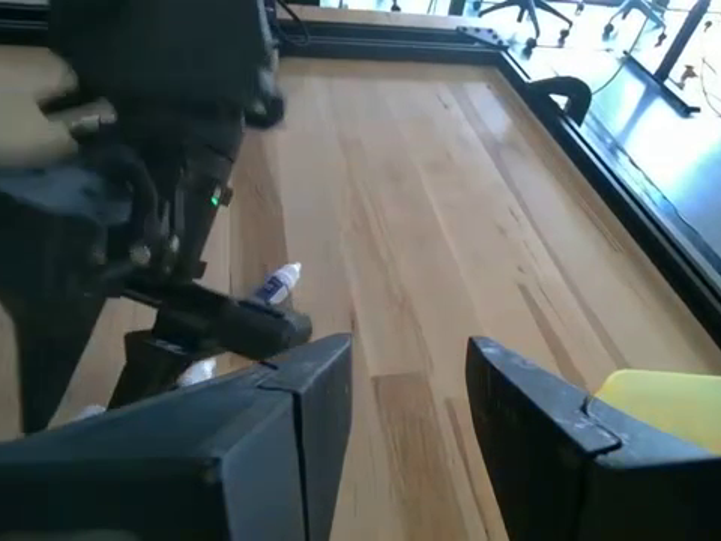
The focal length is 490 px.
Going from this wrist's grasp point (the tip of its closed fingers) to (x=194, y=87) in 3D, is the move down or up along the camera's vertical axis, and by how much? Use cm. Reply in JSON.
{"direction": "up", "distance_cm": 8.1}

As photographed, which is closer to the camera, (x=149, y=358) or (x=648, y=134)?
(x=149, y=358)

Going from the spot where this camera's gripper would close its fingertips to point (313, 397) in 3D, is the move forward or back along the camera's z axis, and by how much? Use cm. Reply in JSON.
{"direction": "back", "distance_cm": 3.5}

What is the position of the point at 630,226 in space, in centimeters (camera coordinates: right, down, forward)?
(25.5, -4.2, 45.4)

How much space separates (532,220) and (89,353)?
0.38 metres

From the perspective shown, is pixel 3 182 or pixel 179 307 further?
pixel 179 307

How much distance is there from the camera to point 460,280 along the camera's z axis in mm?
389

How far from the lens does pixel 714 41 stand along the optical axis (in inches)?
132.01

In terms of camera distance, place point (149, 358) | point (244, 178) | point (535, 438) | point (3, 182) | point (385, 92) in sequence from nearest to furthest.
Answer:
point (535, 438) → point (3, 182) → point (149, 358) → point (244, 178) → point (385, 92)

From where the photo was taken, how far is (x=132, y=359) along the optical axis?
0.706ft

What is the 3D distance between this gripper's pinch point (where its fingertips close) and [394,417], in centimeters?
20.5

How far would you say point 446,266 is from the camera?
15.60 inches

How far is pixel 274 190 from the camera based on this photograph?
0.44 meters

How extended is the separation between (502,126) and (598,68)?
9.527 feet

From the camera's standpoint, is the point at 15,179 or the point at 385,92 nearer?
the point at 15,179

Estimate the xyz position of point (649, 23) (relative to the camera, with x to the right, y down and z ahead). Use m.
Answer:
(1.962, -1.679, 3.234)

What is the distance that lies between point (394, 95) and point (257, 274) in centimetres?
32.9

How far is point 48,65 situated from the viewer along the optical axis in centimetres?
54.2

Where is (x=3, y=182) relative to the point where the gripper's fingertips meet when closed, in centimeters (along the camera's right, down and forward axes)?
(-13.1, -4.8, 5.3)

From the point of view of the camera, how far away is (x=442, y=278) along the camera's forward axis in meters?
0.39

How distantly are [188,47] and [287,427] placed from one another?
0.14m

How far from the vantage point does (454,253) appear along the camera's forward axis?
1.341ft

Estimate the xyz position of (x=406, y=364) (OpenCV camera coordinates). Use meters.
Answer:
(0.031, 0.063, 0.328)

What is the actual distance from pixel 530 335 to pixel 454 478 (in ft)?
0.42

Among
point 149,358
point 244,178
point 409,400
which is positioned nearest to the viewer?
point 149,358

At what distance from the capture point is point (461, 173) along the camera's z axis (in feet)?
1.61

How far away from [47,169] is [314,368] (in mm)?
151
